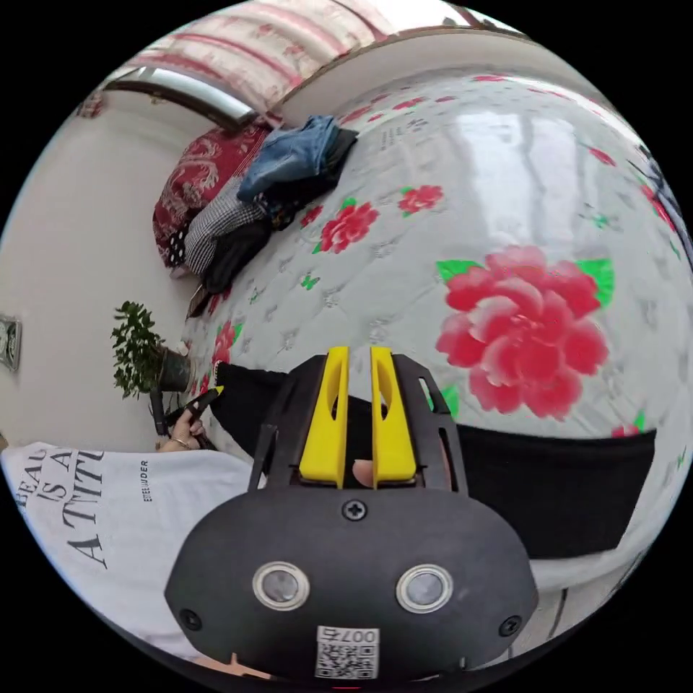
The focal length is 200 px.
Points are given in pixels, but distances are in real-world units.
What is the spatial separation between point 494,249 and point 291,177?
76.9 cm

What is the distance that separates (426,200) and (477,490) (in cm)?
62.2

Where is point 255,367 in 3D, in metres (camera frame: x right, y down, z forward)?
(-0.324, 0.047, 0.668)

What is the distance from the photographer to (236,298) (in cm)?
95.7

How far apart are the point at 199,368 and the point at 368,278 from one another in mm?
1257

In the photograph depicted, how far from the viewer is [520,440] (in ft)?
0.707

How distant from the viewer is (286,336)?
0.594 meters

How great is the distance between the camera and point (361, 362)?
0.418 meters

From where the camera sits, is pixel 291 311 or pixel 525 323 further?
pixel 291 311

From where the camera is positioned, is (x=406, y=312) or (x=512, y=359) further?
(x=406, y=312)

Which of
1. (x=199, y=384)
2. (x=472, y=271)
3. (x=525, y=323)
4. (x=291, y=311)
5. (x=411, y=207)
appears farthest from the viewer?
(x=199, y=384)

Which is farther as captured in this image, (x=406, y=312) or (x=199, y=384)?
(x=199, y=384)

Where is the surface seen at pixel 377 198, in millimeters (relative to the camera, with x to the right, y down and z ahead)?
(92, -476, 510)

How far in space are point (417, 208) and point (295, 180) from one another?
550mm

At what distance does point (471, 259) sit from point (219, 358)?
1.093 m

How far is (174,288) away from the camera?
1.493m

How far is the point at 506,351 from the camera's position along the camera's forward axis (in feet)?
0.849

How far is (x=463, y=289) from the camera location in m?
0.320

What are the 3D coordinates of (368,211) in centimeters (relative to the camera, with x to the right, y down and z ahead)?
(6.2, -42.7, 51.8)

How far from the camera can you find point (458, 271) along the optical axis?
331mm

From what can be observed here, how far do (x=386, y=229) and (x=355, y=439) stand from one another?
19.73 inches

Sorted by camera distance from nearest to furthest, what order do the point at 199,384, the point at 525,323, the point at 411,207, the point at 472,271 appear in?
the point at 525,323
the point at 472,271
the point at 411,207
the point at 199,384

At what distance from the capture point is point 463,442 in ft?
0.872
